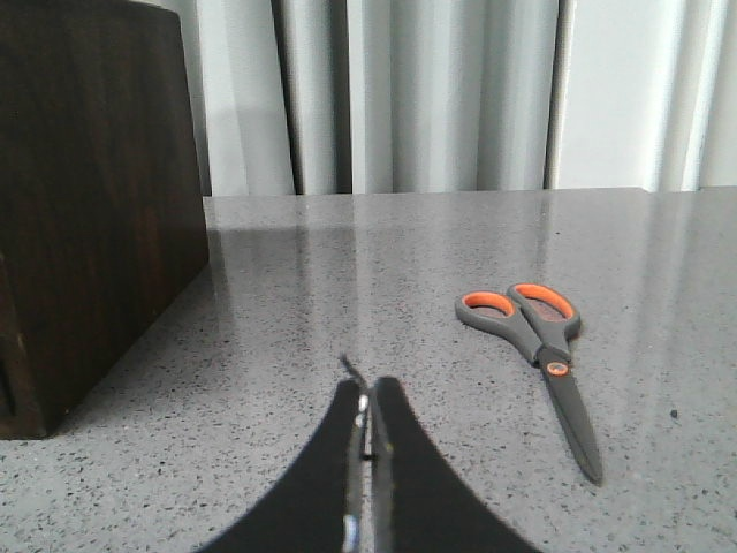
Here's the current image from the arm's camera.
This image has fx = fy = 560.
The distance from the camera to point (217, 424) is 28.5cm.
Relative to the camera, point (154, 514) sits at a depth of 23.1cm.
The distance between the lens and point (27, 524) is 22.7cm.
